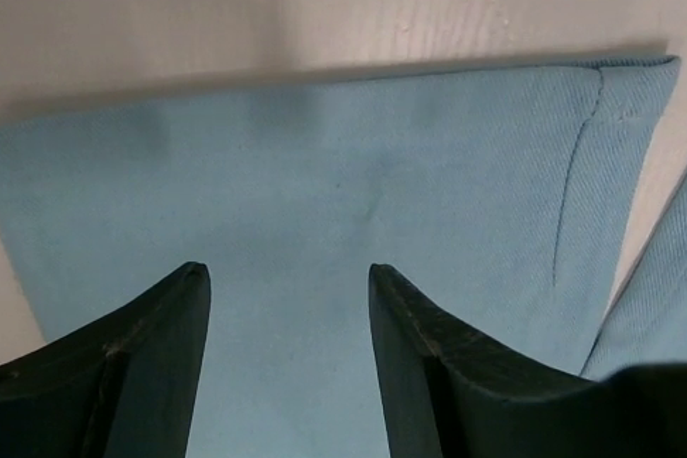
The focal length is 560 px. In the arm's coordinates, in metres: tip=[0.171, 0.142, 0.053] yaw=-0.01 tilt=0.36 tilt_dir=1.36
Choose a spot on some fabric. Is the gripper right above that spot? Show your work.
Fabric: pixel (484, 183)
Where the gripper would land: (280, 192)
Gap right in the image ≈ 0.070 m
Gap up in the image ≈ 0.001 m
Image right, in the arm's axes = (cos(yaw), sin(yaw)) = (cos(-0.01), sin(-0.01)) = (1.000, -0.010)
Image up, in the arm's axes = (-sin(yaw), cos(yaw)) = (0.010, 1.000)
Move = gap right × image right + gap up × image up = 0.070 × (1.000, -0.010) + 0.001 × (0.010, 1.000) = (0.070, 0.000) m
New position = tip + move = (0.171, 0.142) + (0.070, 0.000) = (0.241, 0.142) m
Length of the move = √(0.070² + 0.000²) = 0.070 m
Lined up (within 0.02 m)? 0.070 ≥ 0.02, so no
